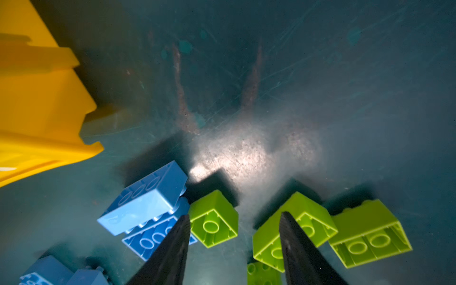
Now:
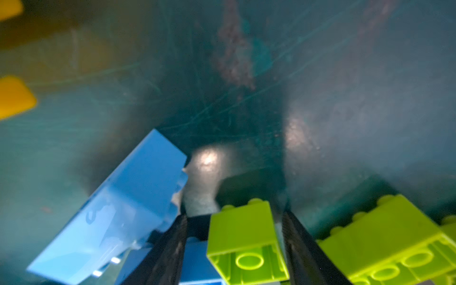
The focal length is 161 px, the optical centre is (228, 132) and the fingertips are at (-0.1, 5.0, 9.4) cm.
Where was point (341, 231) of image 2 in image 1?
[270, 218]
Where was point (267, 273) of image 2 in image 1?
[225, 235]
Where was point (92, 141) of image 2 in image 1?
[122, 162]
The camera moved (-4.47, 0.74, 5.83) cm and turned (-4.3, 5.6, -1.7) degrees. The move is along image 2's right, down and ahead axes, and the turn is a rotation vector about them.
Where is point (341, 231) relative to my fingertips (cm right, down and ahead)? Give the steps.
In image 1: (270, 218)
Lens distortion: small
With the camera's turn undone = (270, 218) rotated by (4.3, -5.6, 1.7) degrees = (250, 202)
Disparity in x = 250 − 341 = -91 px
Pixels from centre = 250 − 228 = 22 px
Depth = (focal length × move right − pixels from centre × move ahead) / disparity = (161 × (-4.47) − 22 × 5.83) / (-91) = (-719.67 − 128.26) / (-91) = -847.93 / (-91) = 9.3 cm
Right of the camera ≈ 6.6 cm
Down from the camera ≈ 5.4 cm
From the fingertips = (right, down, depth) − fingertips = (6.6, 5.4, 9.3) − (-0.1, 5.0, 9.4) = (6.7, 0.4, -0.1) cm
Between the fingers? no
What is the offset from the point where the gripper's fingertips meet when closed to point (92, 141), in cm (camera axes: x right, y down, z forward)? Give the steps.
In image 1: (122, 162)
Lens distortion: small
With the camera's turn undone = (122, 162) rotated by (4.3, -5.6, 1.7) degrees = (98, 148)
Disparity in y = 148 − 141 = 7 px, too small to triangulate
Estimated depth ≈ 7.5 cm
Right of the camera = (x − centre x) × depth / focal length = (92 − 228) × 7.5 / 161 = -6.3 cm
Down from the camera = (y − centre y) × depth / focal length = (141 − 132) × 7.5 / 161 = 0.4 cm
From the fingertips = (right, down, depth) − fingertips = (-6.3, 0.4, 7.5) − (-0.1, 5.0, 9.4) = (-6.2, -4.6, -1.9) cm
Between the fingers? no
